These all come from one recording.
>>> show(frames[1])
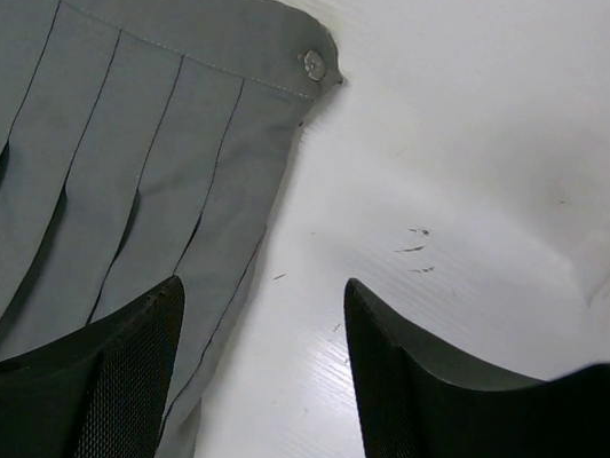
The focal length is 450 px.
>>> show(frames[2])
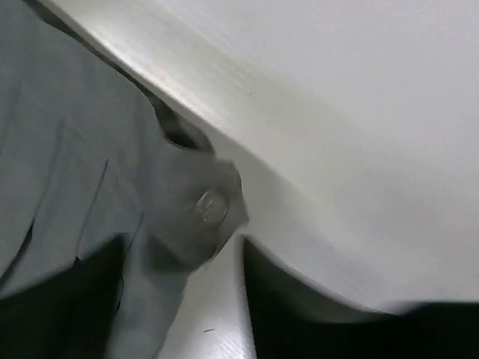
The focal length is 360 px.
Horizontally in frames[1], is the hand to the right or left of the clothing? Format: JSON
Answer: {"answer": "right"}
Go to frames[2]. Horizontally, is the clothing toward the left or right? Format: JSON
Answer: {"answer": "left"}
